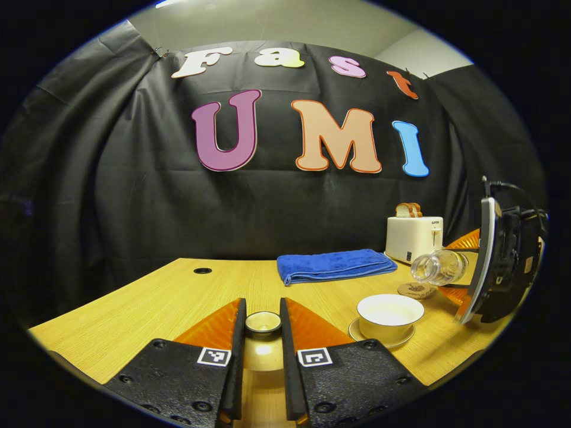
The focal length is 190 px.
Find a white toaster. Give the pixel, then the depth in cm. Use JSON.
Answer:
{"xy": [414, 238], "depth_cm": 45.6}

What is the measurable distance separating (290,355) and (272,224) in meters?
0.56

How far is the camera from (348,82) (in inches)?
24.01

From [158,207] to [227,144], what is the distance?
0.33m

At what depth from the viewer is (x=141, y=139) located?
0.46 meters

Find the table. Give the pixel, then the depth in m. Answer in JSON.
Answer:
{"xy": [169, 304], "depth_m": 0.249}

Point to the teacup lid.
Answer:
[263,323]

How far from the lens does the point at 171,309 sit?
0.761 feet

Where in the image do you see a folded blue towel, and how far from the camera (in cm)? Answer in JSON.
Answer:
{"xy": [333, 266], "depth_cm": 49.1}

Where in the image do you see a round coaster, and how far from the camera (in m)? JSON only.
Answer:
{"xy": [415, 291], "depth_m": 0.285}

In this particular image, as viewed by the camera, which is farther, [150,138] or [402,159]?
[402,159]

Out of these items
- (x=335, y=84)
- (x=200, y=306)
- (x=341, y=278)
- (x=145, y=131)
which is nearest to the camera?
(x=200, y=306)

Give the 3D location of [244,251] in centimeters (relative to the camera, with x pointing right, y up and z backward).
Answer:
(-13.9, -14.6, -62.4)

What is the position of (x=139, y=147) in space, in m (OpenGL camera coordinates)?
(-0.472, 0.257, -0.455)

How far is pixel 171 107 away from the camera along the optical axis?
52.7cm

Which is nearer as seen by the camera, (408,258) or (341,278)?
(341,278)

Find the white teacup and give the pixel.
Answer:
(391, 314)

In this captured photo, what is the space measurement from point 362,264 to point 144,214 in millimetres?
683

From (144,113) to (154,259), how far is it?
602 millimetres

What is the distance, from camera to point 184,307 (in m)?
0.25

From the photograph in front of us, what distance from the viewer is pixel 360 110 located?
23.99 inches

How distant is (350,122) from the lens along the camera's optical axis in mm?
606

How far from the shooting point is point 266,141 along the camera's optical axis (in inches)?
23.17
